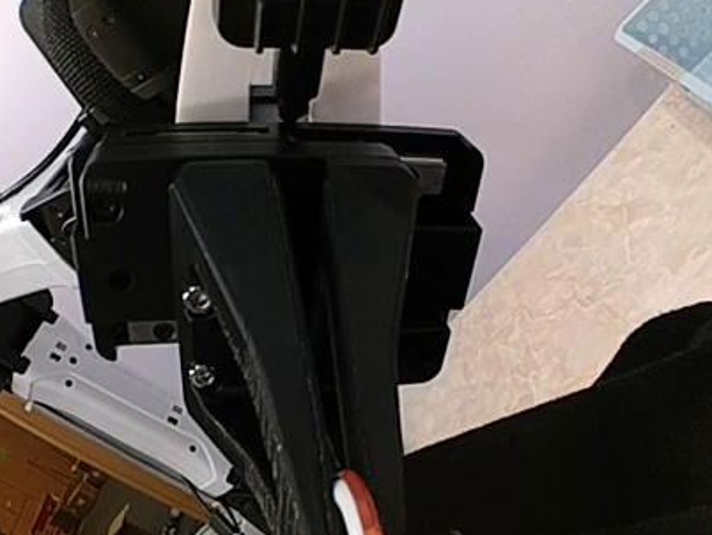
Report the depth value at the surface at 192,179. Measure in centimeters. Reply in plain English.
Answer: Looking through the camera, the surface at 192,179 is about 11.6 centimeters away.
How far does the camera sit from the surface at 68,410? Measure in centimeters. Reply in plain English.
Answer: The image puts the surface at 68,410 at a depth of 41.4 centimeters.
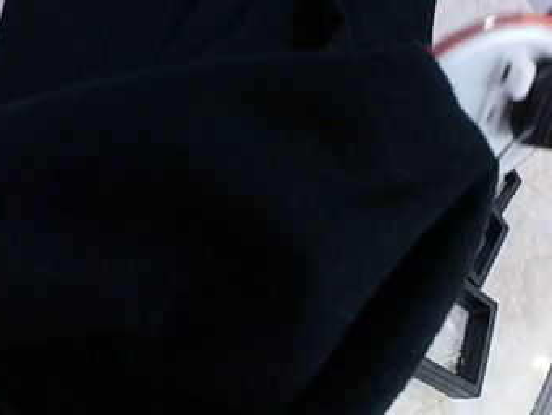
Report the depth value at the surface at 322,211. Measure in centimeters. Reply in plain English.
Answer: Looking through the camera, the surface at 322,211 is about 8.1 centimeters away.
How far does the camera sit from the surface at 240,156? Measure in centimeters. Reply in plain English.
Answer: The image puts the surface at 240,156 at a depth of 8.1 centimeters.
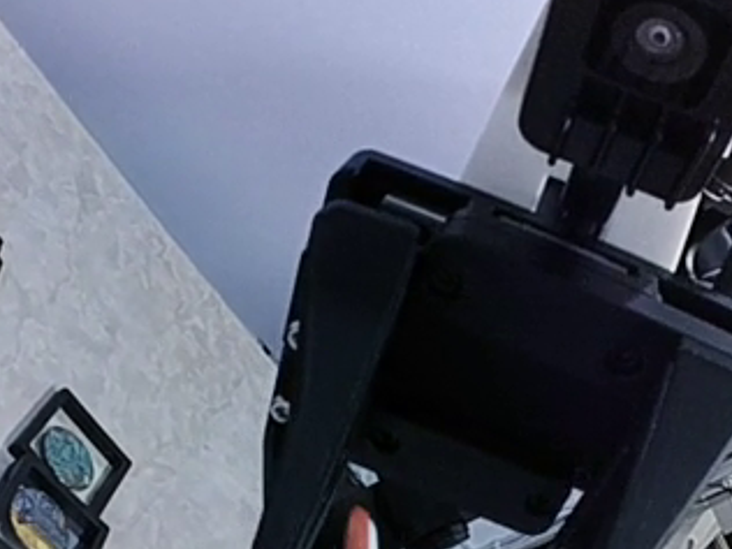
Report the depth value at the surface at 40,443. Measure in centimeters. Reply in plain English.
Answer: Looking through the camera, the surface at 40,443 is about 45.5 centimeters away.
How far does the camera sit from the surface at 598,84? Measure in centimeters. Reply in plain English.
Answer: The image puts the surface at 598,84 at a depth of 13.0 centimeters.
